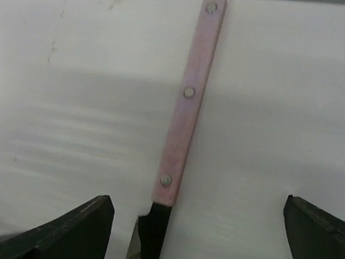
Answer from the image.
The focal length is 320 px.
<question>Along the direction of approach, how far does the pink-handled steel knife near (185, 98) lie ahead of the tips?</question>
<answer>Around 5.3 cm forward.</answer>
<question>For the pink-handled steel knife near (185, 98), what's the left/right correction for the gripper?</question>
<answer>0.6 cm to the left or so.</answer>
